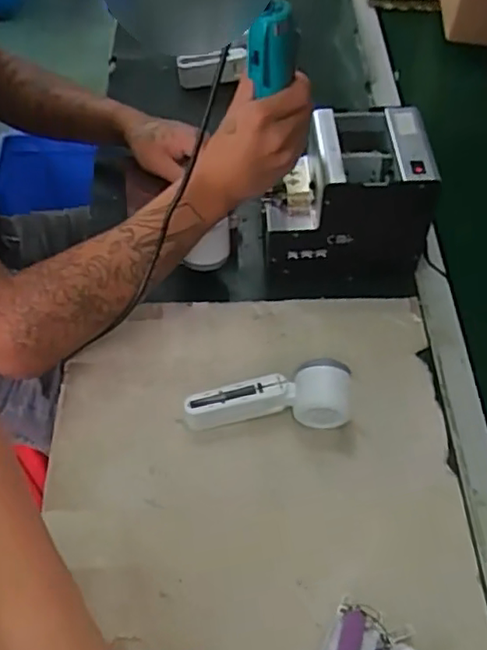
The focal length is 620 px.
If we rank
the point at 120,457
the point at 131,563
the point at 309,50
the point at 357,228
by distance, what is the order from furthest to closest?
the point at 309,50 → the point at 357,228 → the point at 120,457 → the point at 131,563

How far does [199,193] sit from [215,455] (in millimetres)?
258

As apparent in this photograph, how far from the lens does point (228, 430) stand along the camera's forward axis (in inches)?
24.89

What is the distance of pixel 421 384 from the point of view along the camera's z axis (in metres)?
0.649

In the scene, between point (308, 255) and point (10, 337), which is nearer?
point (10, 337)

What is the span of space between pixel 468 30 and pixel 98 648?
1.006 meters

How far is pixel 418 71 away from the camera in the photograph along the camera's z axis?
1008mm

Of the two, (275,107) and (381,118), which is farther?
(381,118)

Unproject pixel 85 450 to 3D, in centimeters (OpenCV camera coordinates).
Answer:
(-15.3, 12.2, 60.8)

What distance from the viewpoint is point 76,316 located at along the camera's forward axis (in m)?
0.588

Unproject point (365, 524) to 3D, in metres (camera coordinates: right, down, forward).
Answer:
(0.114, 0.187, 0.569)

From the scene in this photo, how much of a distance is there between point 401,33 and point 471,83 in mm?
153

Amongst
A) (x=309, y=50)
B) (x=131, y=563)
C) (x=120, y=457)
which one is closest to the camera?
(x=131, y=563)

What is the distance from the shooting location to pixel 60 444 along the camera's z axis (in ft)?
2.028

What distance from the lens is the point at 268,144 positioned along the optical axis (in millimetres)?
602

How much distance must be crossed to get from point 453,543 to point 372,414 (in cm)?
14.4

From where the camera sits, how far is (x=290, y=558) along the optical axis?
554 millimetres

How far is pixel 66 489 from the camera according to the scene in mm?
586

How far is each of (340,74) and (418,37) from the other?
0.582 ft

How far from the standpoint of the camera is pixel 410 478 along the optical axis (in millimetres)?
590

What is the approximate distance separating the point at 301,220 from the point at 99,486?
350mm

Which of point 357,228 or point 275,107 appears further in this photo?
point 357,228

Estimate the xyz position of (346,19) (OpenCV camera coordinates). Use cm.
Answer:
(16.2, -47.6, 100.7)
